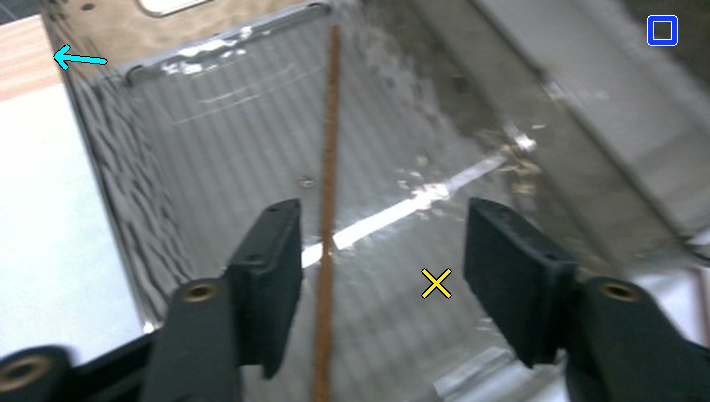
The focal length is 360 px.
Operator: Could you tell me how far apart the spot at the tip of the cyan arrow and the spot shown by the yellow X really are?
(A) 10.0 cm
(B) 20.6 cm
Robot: (B) 20.6 cm
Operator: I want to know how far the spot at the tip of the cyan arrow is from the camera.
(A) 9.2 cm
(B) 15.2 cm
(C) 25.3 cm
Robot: (B) 15.2 cm
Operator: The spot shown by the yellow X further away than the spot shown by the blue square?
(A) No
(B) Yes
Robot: (A) No
